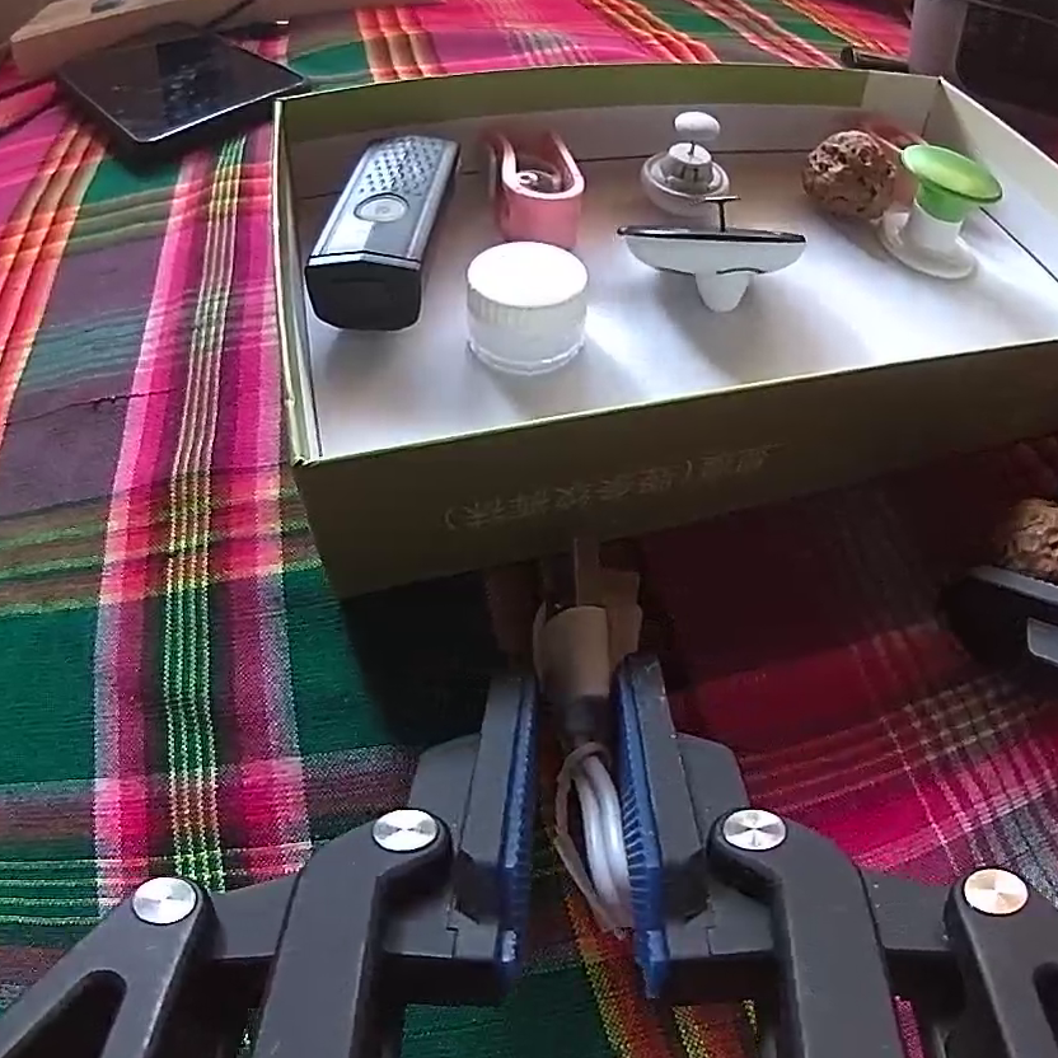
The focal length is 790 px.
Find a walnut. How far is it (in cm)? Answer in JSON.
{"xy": [1043, 541], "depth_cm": 12.9}
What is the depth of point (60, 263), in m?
0.200
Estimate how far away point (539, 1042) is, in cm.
9.3
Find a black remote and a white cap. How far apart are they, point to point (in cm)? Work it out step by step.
Black remote: pixel (365, 271), depth ~ 16.4 cm
White cap: pixel (527, 289), depth ~ 16.5 cm
Difference across the image ~ 3.6 cm
Depth difference = 16.5 - 16.4 = 0.1 cm
Total distance = sqrt(difference across the image**2 + depth difference**2) = sqrt(3.6**2 + 0.1**2) = 3.6 cm
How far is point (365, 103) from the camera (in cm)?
20.4
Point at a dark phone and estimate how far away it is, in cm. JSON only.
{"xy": [174, 93], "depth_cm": 26.1}
